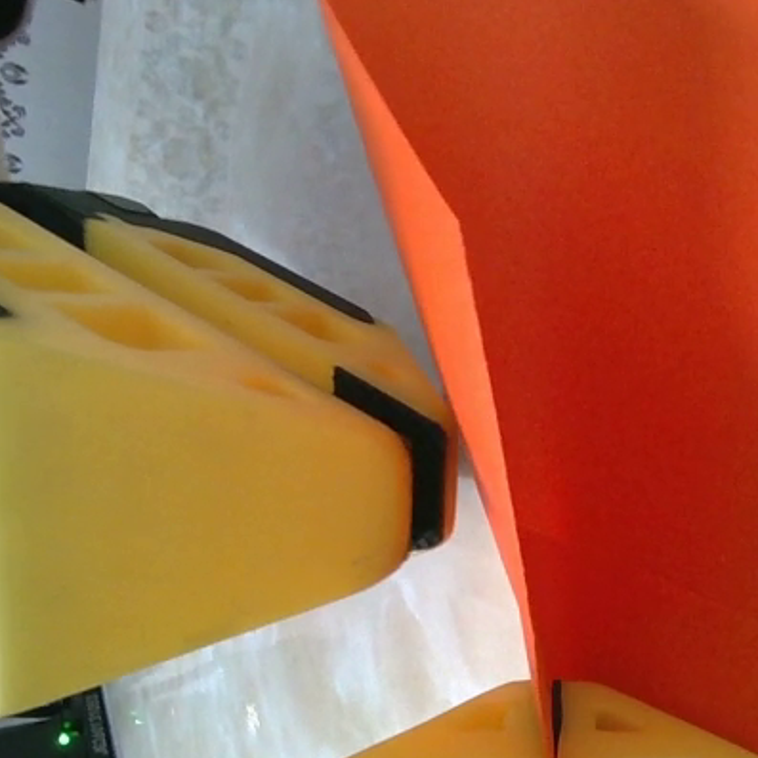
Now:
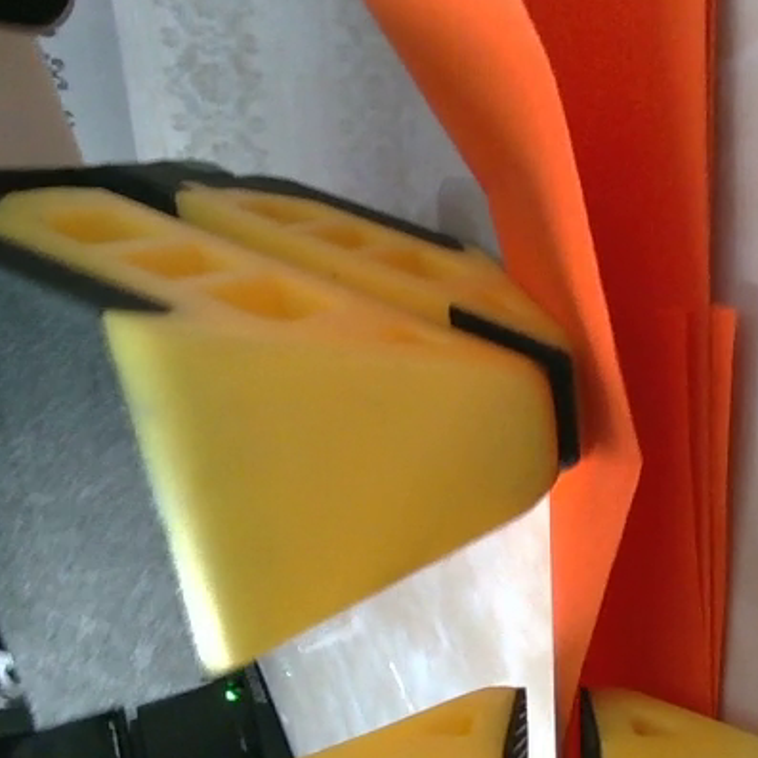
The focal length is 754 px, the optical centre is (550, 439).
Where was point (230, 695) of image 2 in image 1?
[63, 739]
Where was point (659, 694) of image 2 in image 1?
on the gripper
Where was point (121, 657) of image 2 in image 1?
out of view
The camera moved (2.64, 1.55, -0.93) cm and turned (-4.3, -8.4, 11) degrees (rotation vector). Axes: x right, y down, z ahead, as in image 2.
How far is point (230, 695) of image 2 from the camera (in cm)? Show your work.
Same point in image 1: (63, 739)
Lens distortion: small
With the camera's turn undone = (63, 739) rotated by (4.3, 8.4, -11) degrees = (270, 725)
Shift in x = 270 − 230 = 40 px
Pixels from centre = 270 − 550 = -280 px
Depth = (focal length × move right − pixels from centre × move ahead) / shift = (754 × 2.64 − (-280) × (-0.93)) / 40 = (1990.56 − 260.4) / 40 = 1730.16 / 40 = 43.3 cm
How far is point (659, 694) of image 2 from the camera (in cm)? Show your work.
Same point in image 1: it moves with the camera, so can't triangulate
Depth by eye ≈ 8.9 cm
